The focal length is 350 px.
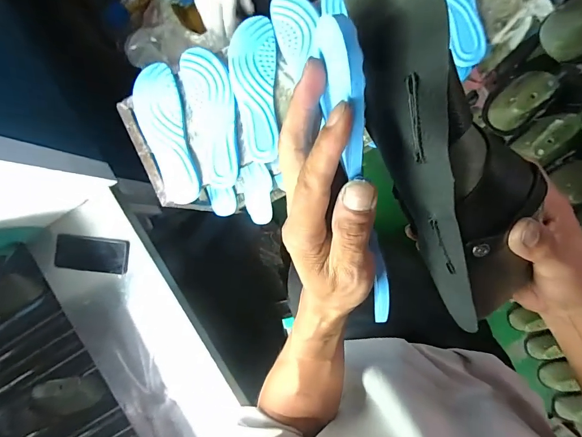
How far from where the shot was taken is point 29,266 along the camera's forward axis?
2.733 ft

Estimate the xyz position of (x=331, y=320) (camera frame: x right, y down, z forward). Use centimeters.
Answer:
(3.4, 8.3, 28.3)

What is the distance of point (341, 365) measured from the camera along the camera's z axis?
371 mm

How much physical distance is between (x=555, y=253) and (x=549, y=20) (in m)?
0.366

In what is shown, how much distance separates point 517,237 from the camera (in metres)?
0.225

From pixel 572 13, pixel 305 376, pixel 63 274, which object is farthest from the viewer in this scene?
pixel 63 274

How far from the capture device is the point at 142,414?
0.788 m

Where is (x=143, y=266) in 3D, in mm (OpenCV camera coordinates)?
(-412, 135, 1002)

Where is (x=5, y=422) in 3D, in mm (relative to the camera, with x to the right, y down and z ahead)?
(-639, 459, 814)

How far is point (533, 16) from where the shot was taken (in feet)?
1.546

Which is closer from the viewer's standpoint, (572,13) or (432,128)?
(432,128)

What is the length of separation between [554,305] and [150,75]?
649 mm

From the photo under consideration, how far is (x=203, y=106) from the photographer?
61.3cm

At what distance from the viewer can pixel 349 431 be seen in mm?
361

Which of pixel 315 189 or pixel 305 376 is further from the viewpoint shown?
pixel 305 376

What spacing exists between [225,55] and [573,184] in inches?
25.67

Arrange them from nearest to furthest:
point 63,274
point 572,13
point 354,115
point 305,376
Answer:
1. point 354,115
2. point 305,376
3. point 572,13
4. point 63,274

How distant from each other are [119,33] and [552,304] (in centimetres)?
123.2

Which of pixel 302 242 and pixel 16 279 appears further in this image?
pixel 16 279

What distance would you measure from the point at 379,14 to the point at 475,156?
98 millimetres

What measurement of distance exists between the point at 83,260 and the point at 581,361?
0.879m

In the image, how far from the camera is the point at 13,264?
0.838 metres

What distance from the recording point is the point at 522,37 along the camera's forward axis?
19.76 inches
